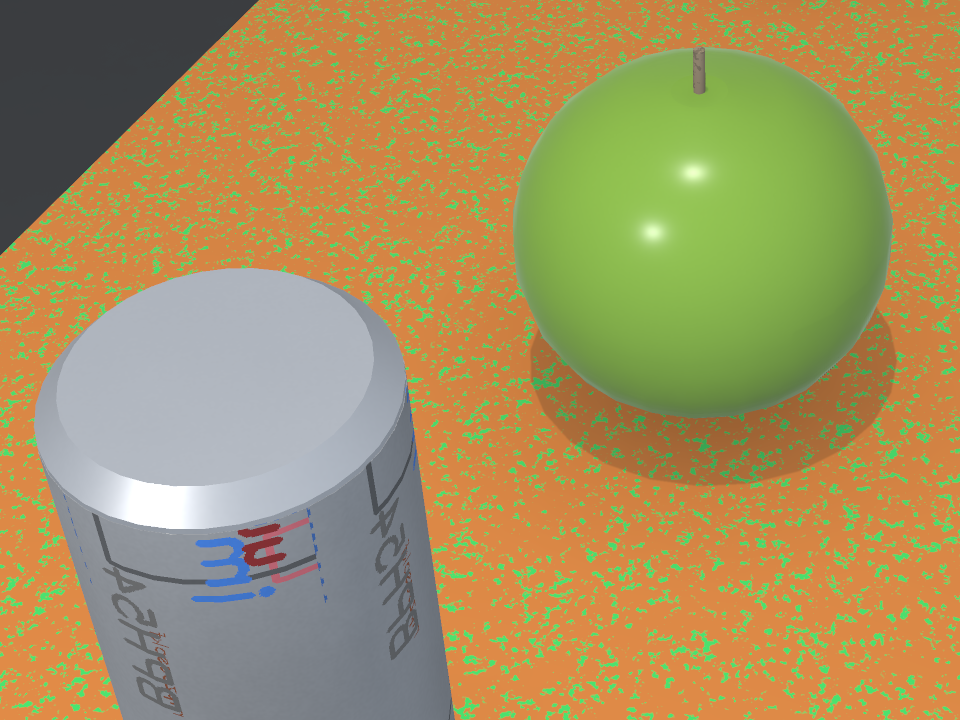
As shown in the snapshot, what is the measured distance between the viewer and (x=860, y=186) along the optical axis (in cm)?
42.7

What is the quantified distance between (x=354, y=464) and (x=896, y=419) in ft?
0.697

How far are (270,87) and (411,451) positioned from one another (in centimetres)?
29.8

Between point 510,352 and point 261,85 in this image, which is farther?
point 261,85

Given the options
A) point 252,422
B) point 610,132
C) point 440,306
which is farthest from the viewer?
point 440,306

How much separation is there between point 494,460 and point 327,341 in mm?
172

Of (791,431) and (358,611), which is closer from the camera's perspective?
(358,611)

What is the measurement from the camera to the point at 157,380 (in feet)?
0.950

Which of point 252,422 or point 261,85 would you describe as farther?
point 261,85

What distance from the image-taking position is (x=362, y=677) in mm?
303

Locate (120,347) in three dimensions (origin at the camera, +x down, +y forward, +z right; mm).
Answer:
(-2, 295, -52)

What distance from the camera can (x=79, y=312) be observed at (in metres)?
0.511

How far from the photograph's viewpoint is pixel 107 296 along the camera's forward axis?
0.514m

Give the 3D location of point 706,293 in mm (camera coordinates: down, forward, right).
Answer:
(-13, 416, 46)

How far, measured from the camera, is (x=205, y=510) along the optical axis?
0.897 ft

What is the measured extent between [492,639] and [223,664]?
13.7 centimetres

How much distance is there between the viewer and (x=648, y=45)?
0.577m

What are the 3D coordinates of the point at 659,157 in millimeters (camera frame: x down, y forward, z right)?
(-41, 419, 36)

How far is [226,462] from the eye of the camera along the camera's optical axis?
276 millimetres

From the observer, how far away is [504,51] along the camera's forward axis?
0.580 m

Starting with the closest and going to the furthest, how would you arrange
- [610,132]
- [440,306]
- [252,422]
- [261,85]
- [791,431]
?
[252,422] < [610,132] < [791,431] < [440,306] < [261,85]

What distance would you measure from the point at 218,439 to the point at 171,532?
1.5 cm
